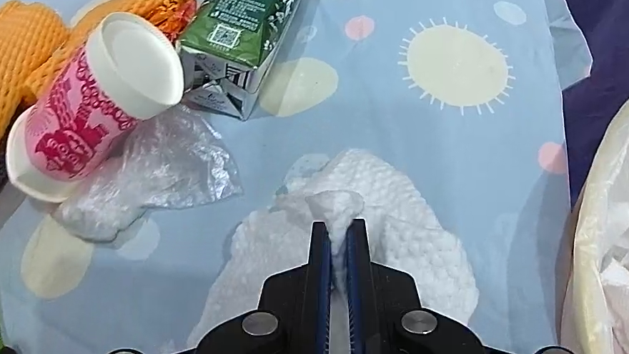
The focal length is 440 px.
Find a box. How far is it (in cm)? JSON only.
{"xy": [228, 48], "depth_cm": 20.3}
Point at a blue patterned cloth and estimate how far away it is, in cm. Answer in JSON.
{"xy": [470, 122], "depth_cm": 22.1}
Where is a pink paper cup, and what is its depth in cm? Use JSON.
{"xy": [124, 77], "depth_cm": 16.4}
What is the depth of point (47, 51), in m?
0.216
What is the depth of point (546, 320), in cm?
15.6
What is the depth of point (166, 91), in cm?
18.8
